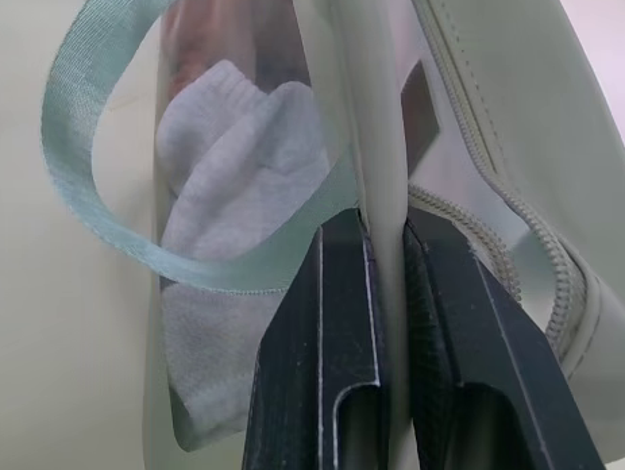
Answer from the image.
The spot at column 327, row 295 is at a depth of 67 millimeters.
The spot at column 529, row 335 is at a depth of 64 millimeters.
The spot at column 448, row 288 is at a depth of 67 millimeters.
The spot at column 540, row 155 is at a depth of 111 millimeters.
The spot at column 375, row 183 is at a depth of 80 millimeters.
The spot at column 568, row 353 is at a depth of 85 millimeters.
